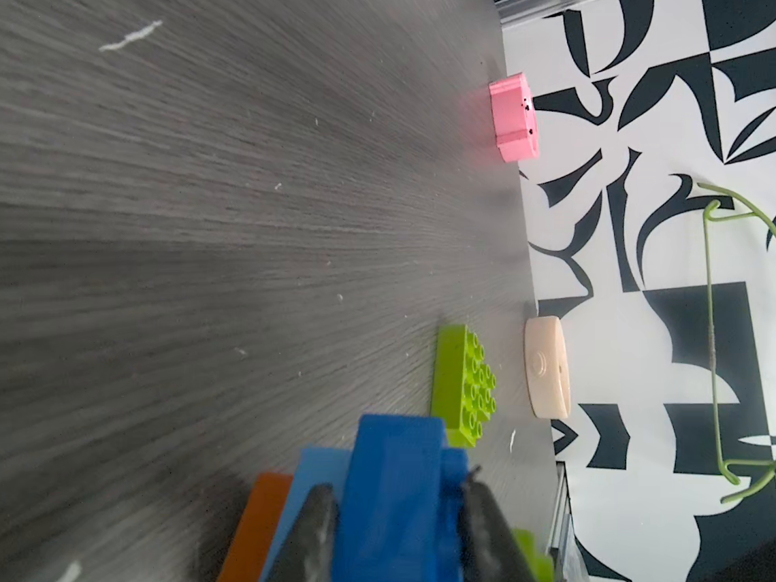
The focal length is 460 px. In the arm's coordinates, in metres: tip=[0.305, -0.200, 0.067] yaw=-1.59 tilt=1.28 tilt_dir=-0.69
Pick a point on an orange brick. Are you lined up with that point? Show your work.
Orange brick: at (254, 539)
Going straight down, the gripper lands at: (197, 500)
Error right in the image ≈ 0.012 m
Error up in the image ≈ -0.009 m
Image right, in the arm's axes = (cos(yaw), sin(yaw)) = (cos(-1.59), sin(-1.59)) = (-0.019, -1.000)
Image up, in the arm's axes = (-sin(yaw), cos(yaw)) = (1.000, -0.019)
Move = error right × image right + error up × image up = 0.012 × (-0.019, -1.000) + (-0.009) × (1.000, -0.019) = (-0.009, -0.012) m
Goal = tip + move = (0.305, -0.200) + (-0.009, -0.012) = (0.296, -0.212) m
Length of the move = √((-0.009)² + (-0.012)²) = 0.015 m
Lined up (within 0.02 m)? 0.015 < 0.02, so yes
